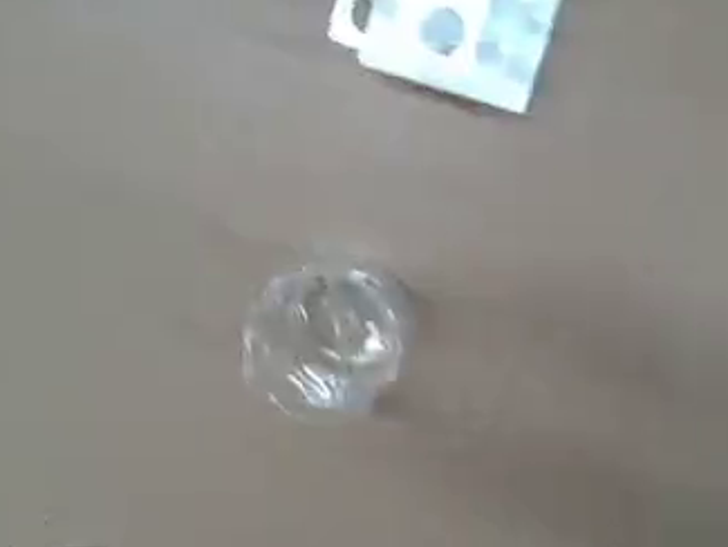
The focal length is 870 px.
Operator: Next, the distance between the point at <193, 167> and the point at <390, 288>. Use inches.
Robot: Close to 5.5 in.
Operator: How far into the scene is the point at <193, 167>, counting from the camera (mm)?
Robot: Roughly 534 mm.
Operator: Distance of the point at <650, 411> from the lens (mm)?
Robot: The depth is 505 mm.
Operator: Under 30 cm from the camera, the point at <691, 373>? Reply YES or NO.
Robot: NO
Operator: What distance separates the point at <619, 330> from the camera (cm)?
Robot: The point at <619, 330> sits about 50.4 cm away.
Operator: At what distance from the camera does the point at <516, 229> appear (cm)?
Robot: 50.8 cm or so.
